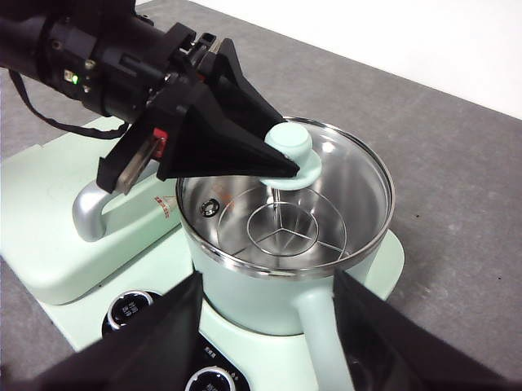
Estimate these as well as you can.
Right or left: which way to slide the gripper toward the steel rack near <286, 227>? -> It's right for the steel rack near <286, 227>.
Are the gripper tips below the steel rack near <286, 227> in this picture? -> Yes.
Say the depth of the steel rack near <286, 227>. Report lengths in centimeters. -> About 29.5 cm from the camera.
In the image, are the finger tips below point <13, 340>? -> No.
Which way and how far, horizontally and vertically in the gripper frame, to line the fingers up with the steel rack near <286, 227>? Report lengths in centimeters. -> Go 1.5 cm right and 5.9 cm down.
